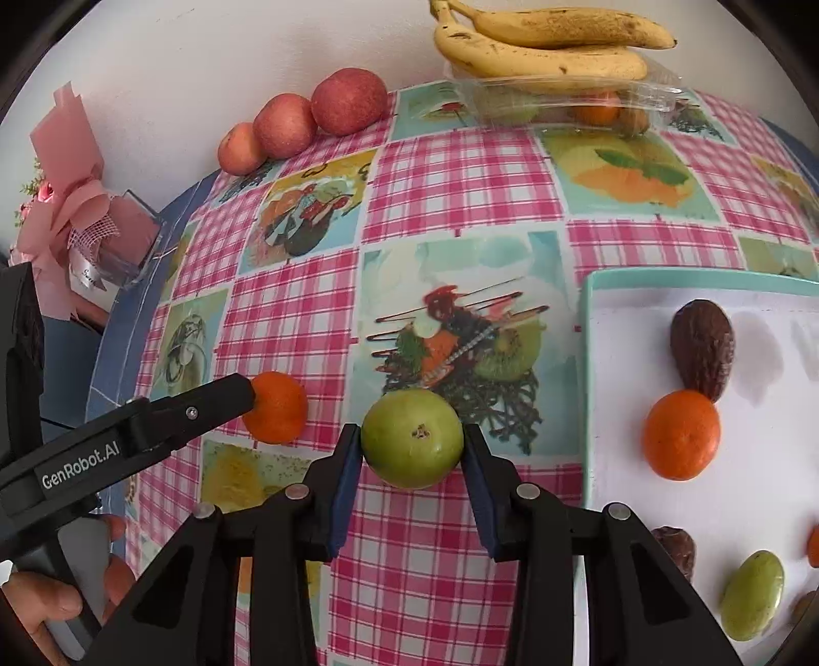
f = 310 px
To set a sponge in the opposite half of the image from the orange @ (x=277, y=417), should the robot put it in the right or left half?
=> right
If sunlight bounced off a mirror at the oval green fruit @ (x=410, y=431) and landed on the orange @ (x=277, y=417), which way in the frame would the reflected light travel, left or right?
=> left
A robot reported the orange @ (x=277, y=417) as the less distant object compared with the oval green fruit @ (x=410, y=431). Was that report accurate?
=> no
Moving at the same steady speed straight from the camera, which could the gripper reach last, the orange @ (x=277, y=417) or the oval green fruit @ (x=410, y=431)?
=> the orange
